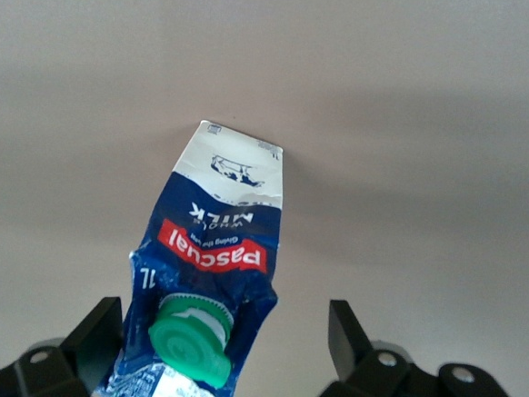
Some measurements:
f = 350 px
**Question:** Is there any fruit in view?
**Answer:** No, there isn't any fruit in view.

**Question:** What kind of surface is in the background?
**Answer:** A plain, pale greyish-beige surface

**Question:** need to line the fingers up with the green cap seen at column 191, row 343, which way, left or right? Use a full sentence.
**Answer:** To center on the green cap seen at column 191, row 343, the arm must translate left.

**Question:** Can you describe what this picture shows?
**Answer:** A crumpled blue and white Pascual milk carton with a green cap lies on a plain pale surface, with two black gripper fingers at the bottom of the view.

